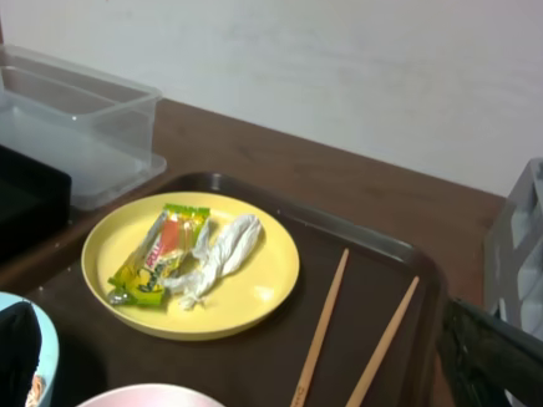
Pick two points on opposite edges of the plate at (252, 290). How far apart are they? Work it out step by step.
Real span: about 18.0 cm
Opposite edges: (82, 266), (298, 266)
Span in pixels = 298 - 82 = 216 px
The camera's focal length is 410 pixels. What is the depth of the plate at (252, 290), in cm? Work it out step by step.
Distance from the camera = focal length * real span / span in pixels = 410 * 18.0 / 216 = 34.2 cm
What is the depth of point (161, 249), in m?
0.368
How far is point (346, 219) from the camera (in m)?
0.428
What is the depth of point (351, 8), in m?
0.546
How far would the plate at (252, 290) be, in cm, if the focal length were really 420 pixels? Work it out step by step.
Distance from the camera = focal length * real span / span in pixels = 420 * 18.0 / 216 = 35.0 cm
